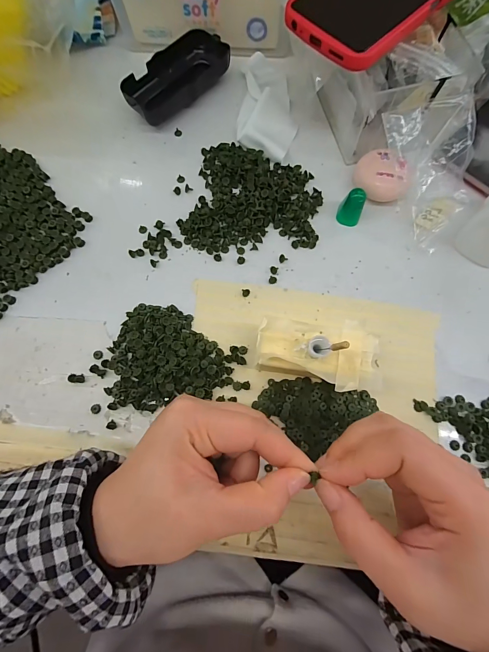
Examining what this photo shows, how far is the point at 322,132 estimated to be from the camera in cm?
30.9

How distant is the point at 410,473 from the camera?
0.477 ft

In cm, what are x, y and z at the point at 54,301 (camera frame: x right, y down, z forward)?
(-16.2, -2.0, 26.3)

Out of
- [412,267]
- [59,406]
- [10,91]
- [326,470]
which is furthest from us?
[10,91]

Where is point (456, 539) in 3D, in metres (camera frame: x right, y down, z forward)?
(0.097, 0.098, 0.142)

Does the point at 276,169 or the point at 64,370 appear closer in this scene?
the point at 64,370

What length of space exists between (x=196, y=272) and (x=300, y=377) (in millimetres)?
125

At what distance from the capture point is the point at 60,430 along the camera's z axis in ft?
0.774

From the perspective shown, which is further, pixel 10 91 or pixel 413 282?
pixel 10 91

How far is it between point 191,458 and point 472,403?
21.5 centimetres

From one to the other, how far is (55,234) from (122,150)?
0.356 feet

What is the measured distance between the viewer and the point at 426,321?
0.834 feet

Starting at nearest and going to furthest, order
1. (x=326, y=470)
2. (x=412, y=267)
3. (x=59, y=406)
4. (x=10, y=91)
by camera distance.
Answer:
1. (x=326, y=470)
2. (x=59, y=406)
3. (x=412, y=267)
4. (x=10, y=91)

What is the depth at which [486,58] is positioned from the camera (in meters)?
0.265

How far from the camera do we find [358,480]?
0.154 meters

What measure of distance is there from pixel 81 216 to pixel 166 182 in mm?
82

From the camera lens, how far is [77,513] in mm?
148

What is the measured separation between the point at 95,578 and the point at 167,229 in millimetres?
244

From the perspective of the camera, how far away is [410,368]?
0.247 m

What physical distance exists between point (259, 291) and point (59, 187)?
213 millimetres

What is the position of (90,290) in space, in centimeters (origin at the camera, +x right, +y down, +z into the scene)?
(-13.2, -3.0, 26.6)

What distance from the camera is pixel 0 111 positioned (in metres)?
0.306
